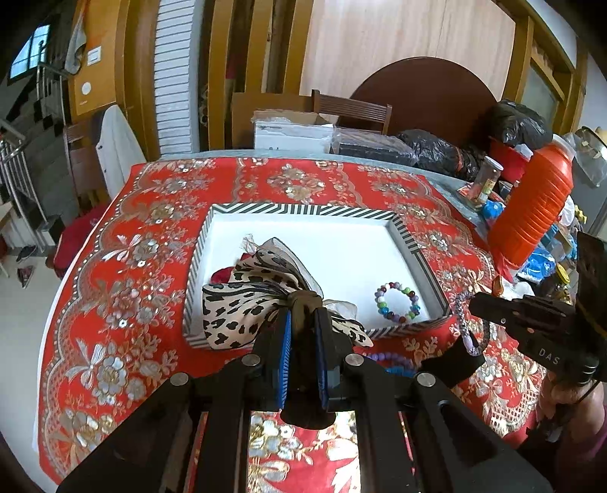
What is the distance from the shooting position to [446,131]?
1077 mm

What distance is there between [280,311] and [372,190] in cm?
49.4

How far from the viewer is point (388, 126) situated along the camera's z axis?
3.169ft

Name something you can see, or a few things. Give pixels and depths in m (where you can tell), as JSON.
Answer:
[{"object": "orange ribbed container", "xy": [539, 205]}, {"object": "leopard-print hair bow", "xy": [243, 303], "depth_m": 0.142}]

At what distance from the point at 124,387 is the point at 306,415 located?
0.228 m

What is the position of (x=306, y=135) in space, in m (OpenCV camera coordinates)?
(0.008, -0.388, 0.687)

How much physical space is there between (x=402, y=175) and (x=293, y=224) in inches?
17.56

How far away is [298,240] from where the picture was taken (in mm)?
369

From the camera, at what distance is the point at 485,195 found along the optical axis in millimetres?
549

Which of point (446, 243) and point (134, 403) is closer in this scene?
point (134, 403)

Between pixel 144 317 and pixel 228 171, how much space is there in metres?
0.396

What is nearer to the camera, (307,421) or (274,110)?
(307,421)

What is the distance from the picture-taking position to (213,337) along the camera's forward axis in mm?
139

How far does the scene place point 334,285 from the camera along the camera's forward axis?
31.7 cm

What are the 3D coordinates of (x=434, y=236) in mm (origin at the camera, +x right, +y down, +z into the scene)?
(279, -41, 444)

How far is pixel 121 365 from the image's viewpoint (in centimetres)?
18.7

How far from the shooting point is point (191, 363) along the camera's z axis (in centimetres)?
21.5

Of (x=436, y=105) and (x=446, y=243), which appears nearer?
(x=446, y=243)
